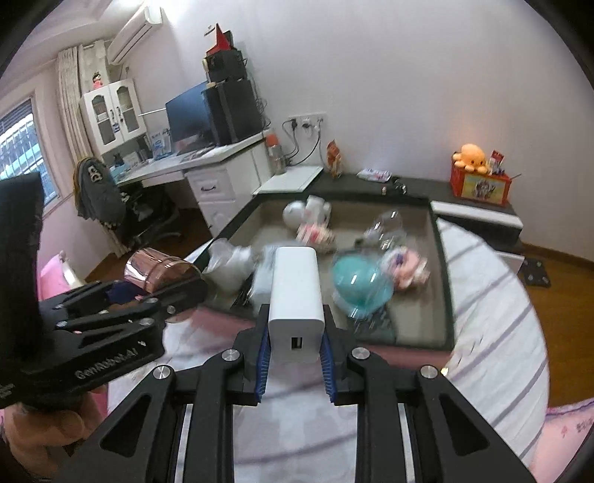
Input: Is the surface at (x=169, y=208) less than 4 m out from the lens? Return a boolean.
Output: true
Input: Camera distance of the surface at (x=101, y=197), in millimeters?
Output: approx. 1137 mm
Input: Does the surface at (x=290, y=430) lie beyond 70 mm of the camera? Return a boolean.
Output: true
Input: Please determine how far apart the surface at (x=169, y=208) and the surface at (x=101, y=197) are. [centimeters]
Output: approx. 67.8 cm
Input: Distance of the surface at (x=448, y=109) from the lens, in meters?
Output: approx. 0.877 m
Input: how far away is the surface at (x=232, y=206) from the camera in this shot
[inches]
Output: approx. 46.7 in
